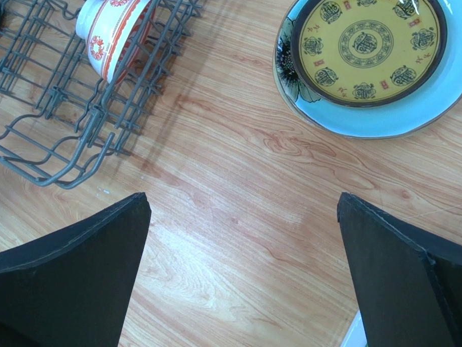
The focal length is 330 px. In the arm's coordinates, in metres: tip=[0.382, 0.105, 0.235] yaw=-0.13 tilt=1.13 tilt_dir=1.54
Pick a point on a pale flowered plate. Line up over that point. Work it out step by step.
Pale flowered plate: pixel (455, 74)
Where the gripper would land: (287, 225)
Gap right in the picture ≈ 0.169 m
Gap up in the picture ≈ 0.136 m
Picture right, in the arm's axes = (cos(yaw), sin(yaw)) = (cos(-0.13), sin(-0.13)) = (0.992, -0.130)
Picture up, in the arm's axes = (-sin(yaw), cos(yaw)) = (0.130, 0.992)
Move = gap right × picture right + gap up × picture up = 0.169 × (0.992, -0.130) + 0.136 × (0.130, 0.992) = (0.185, 0.113) m
Target = tip + move = (0.382, 0.105) + (0.185, 0.113) = (0.567, 0.218) m
Length of the move = √(0.185² + 0.113²) = 0.217 m
Lined up before moving (within 0.02 m)? 0.217 ≥ 0.02, so no
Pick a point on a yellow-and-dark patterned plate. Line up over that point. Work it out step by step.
Yellow-and-dark patterned plate: pixel (376, 41)
Where the gripper would land: (287, 225)
Gap right in the picture ≈ 0.104 m
Gap up in the picture ≈ 0.188 m
Picture right, in the arm's axes = (cos(yaw), sin(yaw)) = (cos(-0.13), sin(-0.13)) = (0.992, -0.130)
Picture up, in the arm's axes = (-sin(yaw), cos(yaw)) = (0.130, 0.992)
Move = gap right × picture right + gap up × picture up = 0.104 × (0.992, -0.130) + 0.188 × (0.130, 0.992) = (0.128, 0.173) m
Target = tip + move = (0.382, 0.105) + (0.128, 0.173) = (0.510, 0.278) m
Length of the move = √(0.128² + 0.173²) = 0.215 m
Lined up before moving (within 0.02 m)? 0.215 ≥ 0.02, so no
